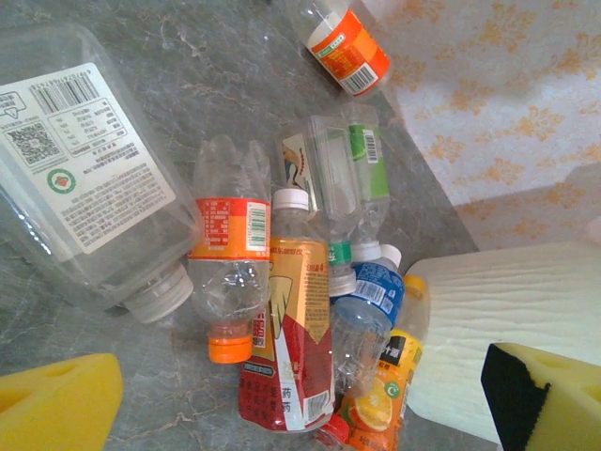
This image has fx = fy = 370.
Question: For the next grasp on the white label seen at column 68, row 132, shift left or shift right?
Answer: Left

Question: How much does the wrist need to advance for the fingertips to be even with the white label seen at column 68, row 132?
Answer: 11.5 centimeters

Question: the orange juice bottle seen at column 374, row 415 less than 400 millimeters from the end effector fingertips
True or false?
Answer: True

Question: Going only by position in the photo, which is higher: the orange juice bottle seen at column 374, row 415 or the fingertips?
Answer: The fingertips

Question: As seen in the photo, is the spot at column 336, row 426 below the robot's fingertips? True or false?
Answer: True

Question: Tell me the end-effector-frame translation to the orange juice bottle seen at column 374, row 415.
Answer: 6.9 centimeters right, 23.2 centimeters down and 16.1 centimeters forward

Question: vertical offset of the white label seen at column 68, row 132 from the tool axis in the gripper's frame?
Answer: 3.5 centimeters up

